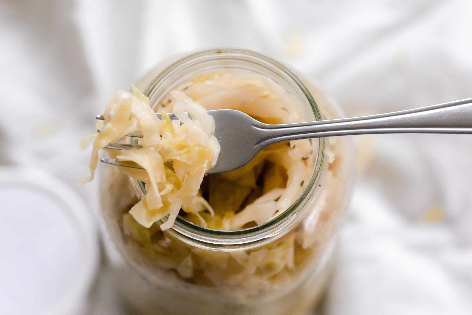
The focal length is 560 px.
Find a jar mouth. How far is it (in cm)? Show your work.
Pixel: (289, 214)
Edge pixels: (231, 48), (253, 246)
Span in the image = sqrt((253 - 231)**2 + (246 - 48)**2) = 199 px
True span ~ 8.0 cm
Depth = focal length * true span / span in the image = 560 * 8.0 / 199 = 22.5 cm
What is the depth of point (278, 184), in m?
0.247
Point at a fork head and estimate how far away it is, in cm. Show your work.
Pixel: (228, 137)
Edge pixels: (100, 160), (262, 136)
Span in the image = sqrt((262 - 100)**2 + (160 - 136)**2) = 164 px
True span ~ 6.6 cm
Depth = focal length * true span / span in the image = 560 * 6.6 / 164 = 22.5 cm
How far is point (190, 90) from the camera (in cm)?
25.8
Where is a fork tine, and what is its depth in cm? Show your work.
Pixel: (158, 115)
Edge pixels: (95, 117), (187, 115)
Span in the image = sqrt((187 - 95)**2 + (117 - 115)**2) = 92 px
True span ~ 3.7 cm
Depth = focal length * true span / span in the image = 560 * 3.7 / 92 = 22.5 cm
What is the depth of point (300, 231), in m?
0.249
